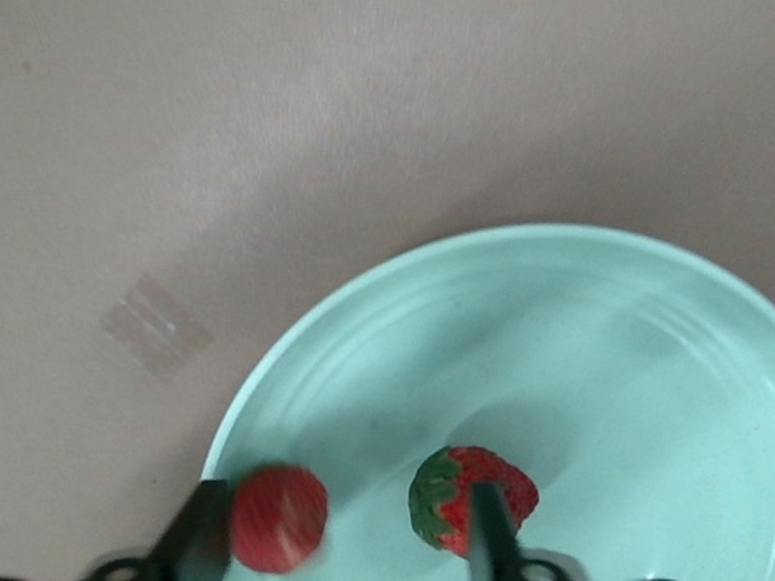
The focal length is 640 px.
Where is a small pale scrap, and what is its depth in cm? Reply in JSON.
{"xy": [157, 329], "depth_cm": 19.8}
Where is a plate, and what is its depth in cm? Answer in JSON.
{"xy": [681, 428], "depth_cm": 19.4}
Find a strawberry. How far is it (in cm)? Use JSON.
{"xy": [277, 519], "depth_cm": 16.7}
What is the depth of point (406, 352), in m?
0.190
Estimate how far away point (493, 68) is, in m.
0.189
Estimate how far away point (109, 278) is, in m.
0.196
